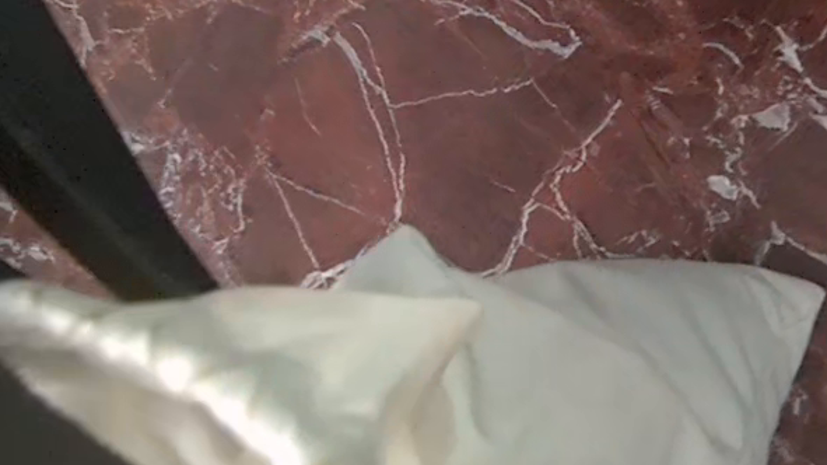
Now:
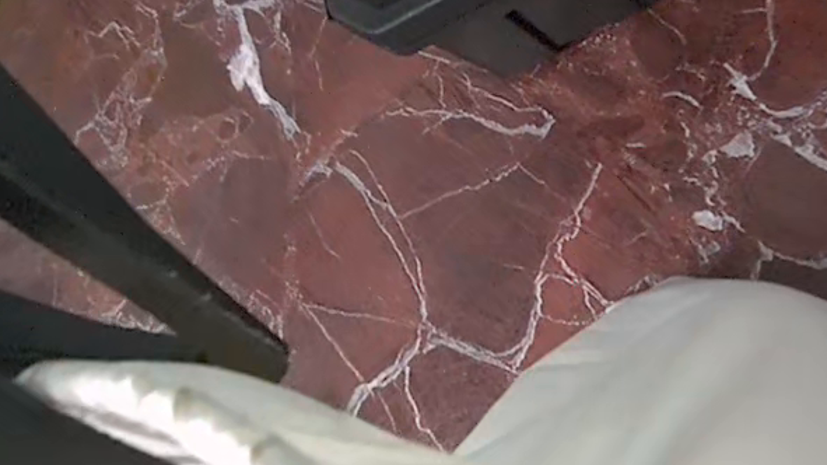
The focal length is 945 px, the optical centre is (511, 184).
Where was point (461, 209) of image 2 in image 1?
[459, 113]
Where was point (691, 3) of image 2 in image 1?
out of view
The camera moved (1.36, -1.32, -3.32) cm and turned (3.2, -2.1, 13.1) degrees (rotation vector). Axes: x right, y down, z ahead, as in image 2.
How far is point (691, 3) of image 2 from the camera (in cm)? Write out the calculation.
In image 1: out of view, so can't triangulate
Depth by eye ≈ 41.8 cm
